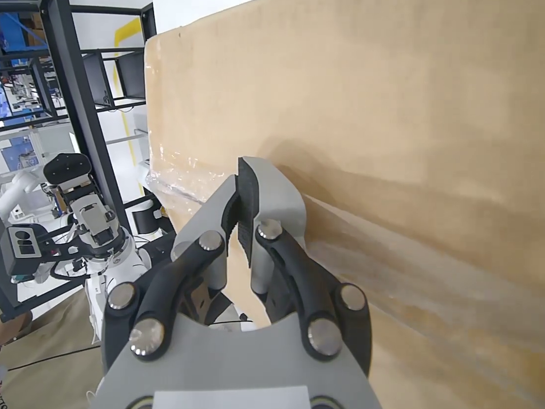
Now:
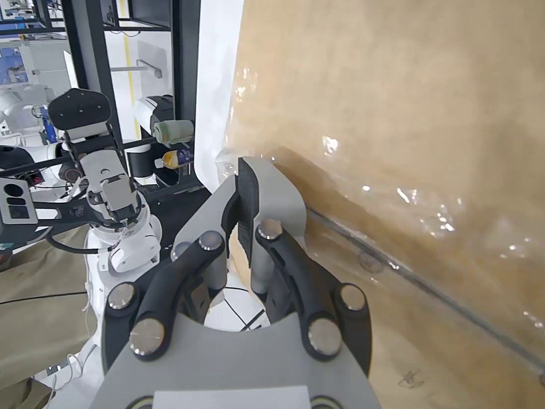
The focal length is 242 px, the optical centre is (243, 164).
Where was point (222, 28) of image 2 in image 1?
hidden
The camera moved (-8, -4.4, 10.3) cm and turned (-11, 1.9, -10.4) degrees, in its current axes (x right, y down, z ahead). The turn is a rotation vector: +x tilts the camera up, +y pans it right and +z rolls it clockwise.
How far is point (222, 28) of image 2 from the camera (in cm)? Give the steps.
Same point in image 1: hidden, so can't triangulate
Depth by eye: about 38.5 cm
